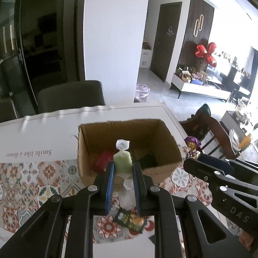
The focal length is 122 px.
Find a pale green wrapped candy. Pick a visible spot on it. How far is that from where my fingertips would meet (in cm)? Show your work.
Where the fingertips would meet: pixel (123, 166), depth ≈ 13.1 cm
Pale green wrapped candy: pixel (122, 162), depth ≈ 11.8 cm
Ahead = object depth - fingertip depth = 11.8 - 13.1 = -1.3 cm
Right of the fingertips ≈ 0.0 cm
Down from the fingertips ≈ -0.8 cm
Distance = sqrt(ahead^2 + right^2 + down^2) = sqrt((-1.3)^2 + 0.0^2 + (-0.8)^2) = 1.5 cm
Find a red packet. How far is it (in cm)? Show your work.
Position in the image: (103, 161)
Opposite edges: (95, 172), (110, 152)
Apparent span = sqrt((110 - 95)^2 + (172 - 152)^2) = 25 px
Actual span ≈ 7.9 cm
Depth = focal length * actual span / apparent span = 122 * 7.9 / 25 = 38.6 cm
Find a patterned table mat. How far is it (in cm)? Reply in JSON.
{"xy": [25, 184], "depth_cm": 30.3}
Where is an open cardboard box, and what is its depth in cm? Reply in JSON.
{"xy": [166, 136], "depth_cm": 32.2}
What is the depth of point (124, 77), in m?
1.283
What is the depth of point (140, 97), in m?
1.721
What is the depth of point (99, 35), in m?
0.843
